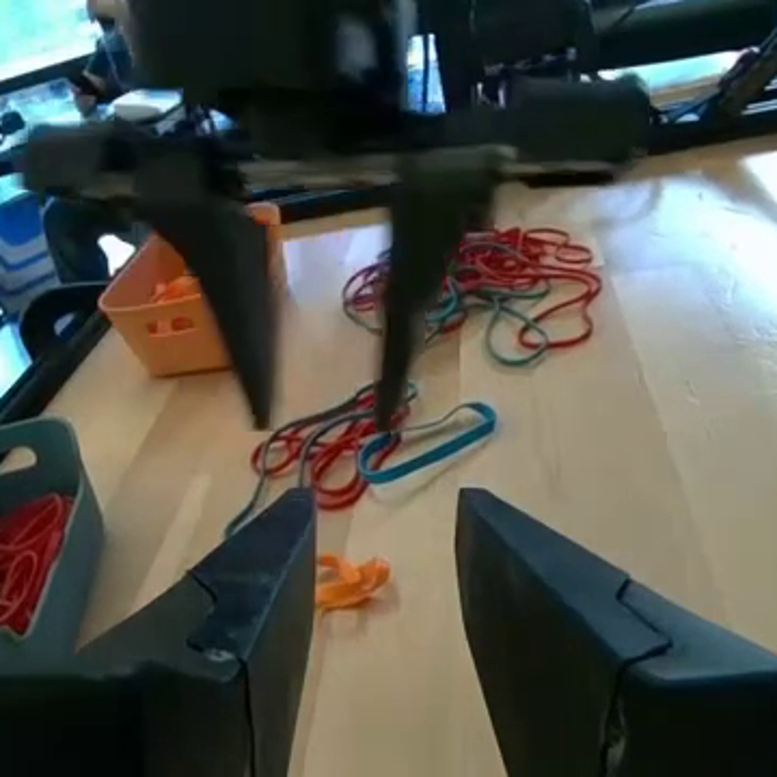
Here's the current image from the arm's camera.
Tell me the sideways distance I'd have to cover to line up with the orange basket at pixel (171, 333). Use centimeters. Answer in a sentence.
Answer: The lateral move that lines the hand up with the orange basket at pixel (171, 333) is 11.2 cm left.
If the hand keeps moving straight where it points, how far until the fingertips are level with the orange basket at pixel (171, 333)? Use centimeters. Answer in a sentence.
Answer: Along the tool axis, the orange basket at pixel (171, 333) sits beyond the tool tip by 34.1 cm.
